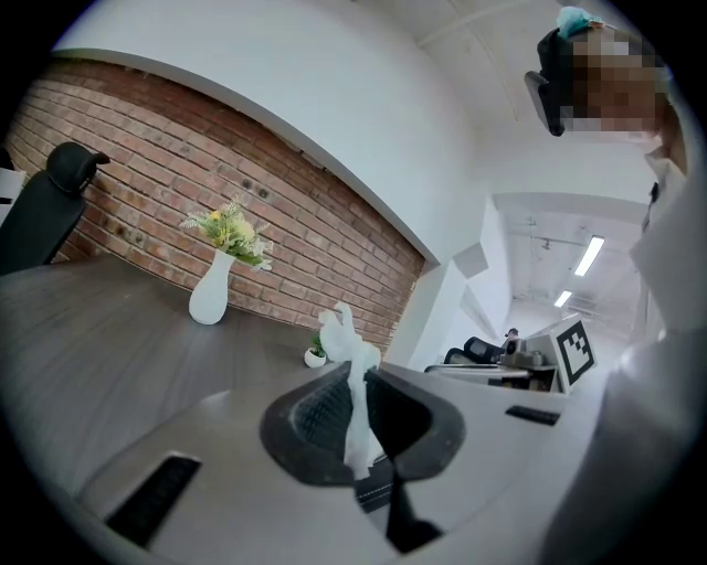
Input: Estimate the camera's range to point (371, 152). (Unit: m)
Output: 0.613
Input: Compare the depth of point (475, 163) and point (276, 310). Which is farther?
Output: point (475, 163)
Input: Estimate how far from the lens point (439, 146) is. (Unit: m)
Output: 0.855
Input: Hey, which is nearer the camera, point (418, 320) or point (499, 279)?
Output: point (418, 320)
Input: How distant is point (371, 152) from point (418, 320)? (Unit: m)
Output: 0.992
Input: Under 2 m from the camera, point (444, 196)? Write 1 for yes and 0 for no.
Output: 1
Input: Not the pixel distance, the real one: how far is point (475, 163) from point (439, 146)? (Unit: m)
Output: 0.700
